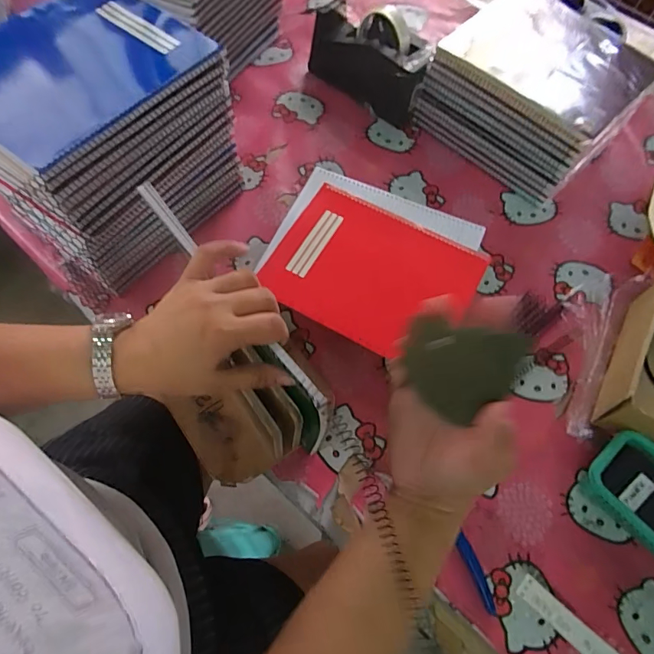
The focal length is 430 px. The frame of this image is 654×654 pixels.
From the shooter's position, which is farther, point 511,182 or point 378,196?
point 511,182

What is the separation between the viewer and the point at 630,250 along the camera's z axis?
64.7cm

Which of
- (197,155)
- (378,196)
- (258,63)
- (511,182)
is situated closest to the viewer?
(197,155)

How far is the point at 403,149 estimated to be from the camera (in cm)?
72.1

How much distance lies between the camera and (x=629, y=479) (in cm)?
45.1

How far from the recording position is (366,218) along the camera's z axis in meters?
0.60

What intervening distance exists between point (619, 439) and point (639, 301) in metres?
0.21

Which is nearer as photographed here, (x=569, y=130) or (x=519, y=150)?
(x=569, y=130)

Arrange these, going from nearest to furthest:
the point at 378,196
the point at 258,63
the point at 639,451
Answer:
the point at 639,451 < the point at 378,196 < the point at 258,63

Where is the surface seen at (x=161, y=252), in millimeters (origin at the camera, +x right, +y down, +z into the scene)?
(-223, -96, 576)

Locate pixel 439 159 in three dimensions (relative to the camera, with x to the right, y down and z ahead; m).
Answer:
(0.171, -0.253, 0.715)

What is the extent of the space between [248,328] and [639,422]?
1.408 feet

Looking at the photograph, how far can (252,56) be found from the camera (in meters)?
0.79

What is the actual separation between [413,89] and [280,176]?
0.791ft

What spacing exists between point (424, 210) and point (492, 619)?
1.621 feet

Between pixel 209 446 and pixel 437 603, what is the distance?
0.964ft

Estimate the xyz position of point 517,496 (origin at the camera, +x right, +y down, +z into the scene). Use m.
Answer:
(0.213, 0.193, 0.477)

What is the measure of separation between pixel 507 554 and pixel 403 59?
0.66 meters

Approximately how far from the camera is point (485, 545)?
0.45 metres

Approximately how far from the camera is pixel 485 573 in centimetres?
43.5

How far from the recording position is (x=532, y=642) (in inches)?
16.01

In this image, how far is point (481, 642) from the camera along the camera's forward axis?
0.40 m
